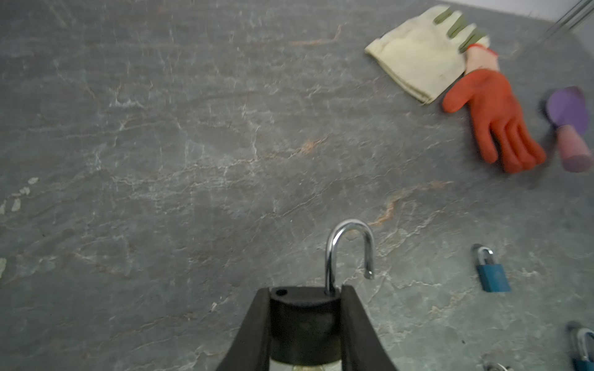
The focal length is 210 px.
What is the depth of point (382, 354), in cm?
6.2
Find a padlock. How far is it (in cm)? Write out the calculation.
Position in the image: (492, 275)
Edges: (478, 274), (502, 266)
Size in pixels = sqrt((502 - 478)^2 + (274 - 266)^2) = 25 px
Physical size: about 2.5 cm
Distance = focal length * physical size / size in pixels = 210 * 2.5 / 25 = 21.0 cm
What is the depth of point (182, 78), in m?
0.254
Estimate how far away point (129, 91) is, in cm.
23.5
